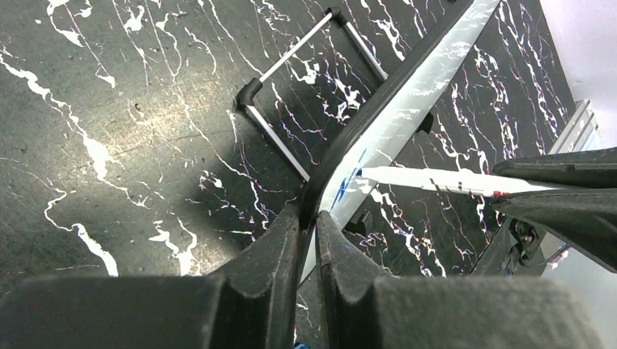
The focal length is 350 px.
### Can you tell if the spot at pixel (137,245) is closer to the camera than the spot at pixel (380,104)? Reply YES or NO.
NO.

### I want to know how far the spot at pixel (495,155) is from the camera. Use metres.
0.498m.

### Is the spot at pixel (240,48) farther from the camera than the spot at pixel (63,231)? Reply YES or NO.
YES.

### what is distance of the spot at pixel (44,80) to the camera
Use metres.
0.221m.

